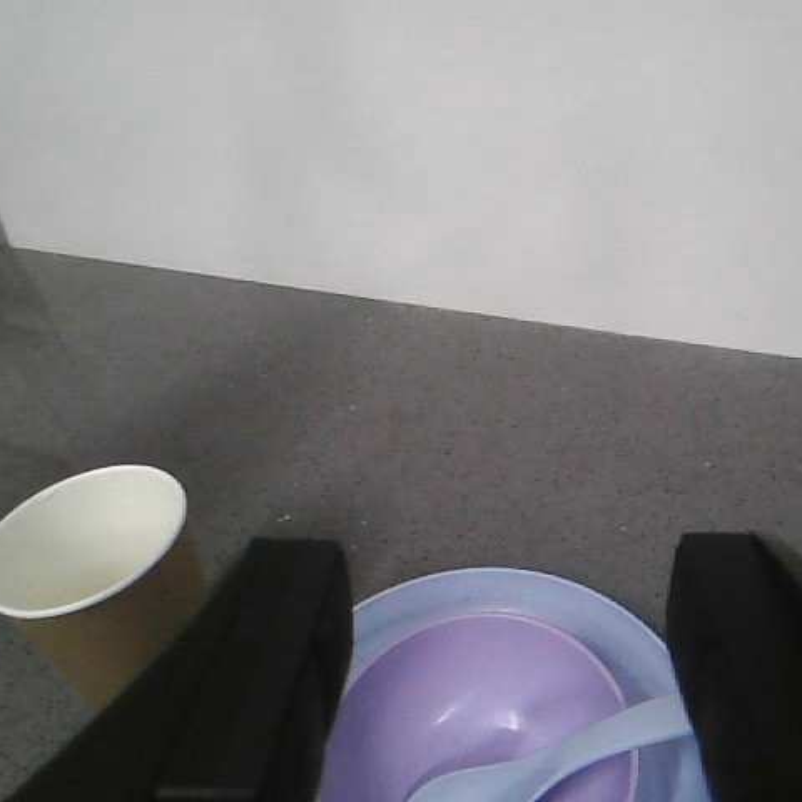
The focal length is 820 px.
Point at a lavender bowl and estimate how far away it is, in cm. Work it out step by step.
Position in the image: (480, 689)
Opposite edges: (426, 629), (477, 765)
Apparent size = √((477 − 426)² + (765 − 629)²) = 145 px
Physical size ≈ 6.7 cm
Distance = focal length × physical size ÷ apparent size = 820 × 6.7 ÷ 145 = 37.9 cm
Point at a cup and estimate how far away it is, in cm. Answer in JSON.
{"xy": [91, 563], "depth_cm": 40.8}
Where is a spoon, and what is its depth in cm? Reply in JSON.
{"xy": [659, 719], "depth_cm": 32.9}
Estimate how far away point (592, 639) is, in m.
0.43
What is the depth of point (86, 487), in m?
0.40
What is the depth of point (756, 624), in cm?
9.4
